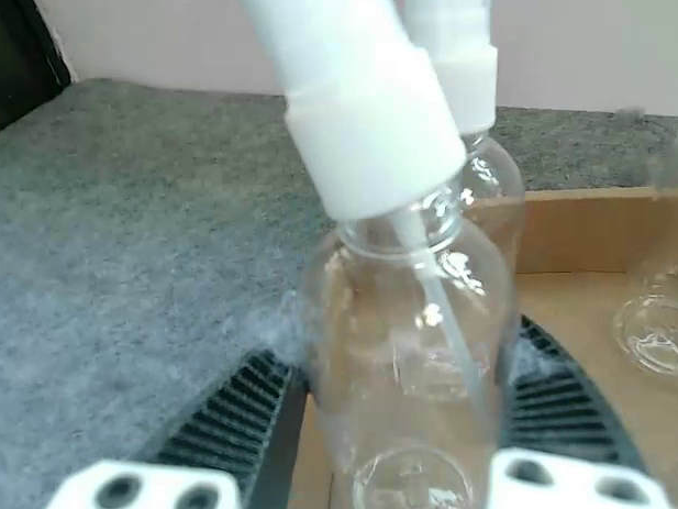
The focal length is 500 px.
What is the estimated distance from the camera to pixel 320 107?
0.067 m

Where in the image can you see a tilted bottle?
(400, 287)

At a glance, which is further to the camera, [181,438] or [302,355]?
[302,355]

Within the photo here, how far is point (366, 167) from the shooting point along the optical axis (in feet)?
0.223

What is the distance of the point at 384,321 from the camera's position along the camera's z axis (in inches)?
3.49

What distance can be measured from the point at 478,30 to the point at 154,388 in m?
0.174

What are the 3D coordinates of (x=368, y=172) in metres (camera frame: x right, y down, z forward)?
(0.004, -0.011, 0.068)

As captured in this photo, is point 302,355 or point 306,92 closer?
point 306,92

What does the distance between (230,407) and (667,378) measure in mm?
157

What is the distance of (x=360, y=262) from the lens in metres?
0.086

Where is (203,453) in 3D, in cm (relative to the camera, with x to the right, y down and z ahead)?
(-2.3, 3.4, 8.5)

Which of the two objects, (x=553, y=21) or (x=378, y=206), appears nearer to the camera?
(x=378, y=206)

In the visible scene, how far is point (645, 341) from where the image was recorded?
0.185 m

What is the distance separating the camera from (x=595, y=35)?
0.280 metres

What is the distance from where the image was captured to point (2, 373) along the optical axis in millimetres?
217

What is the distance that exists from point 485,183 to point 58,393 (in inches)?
7.40

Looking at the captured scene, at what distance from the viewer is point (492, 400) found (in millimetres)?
98

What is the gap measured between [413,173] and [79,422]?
7.27 inches
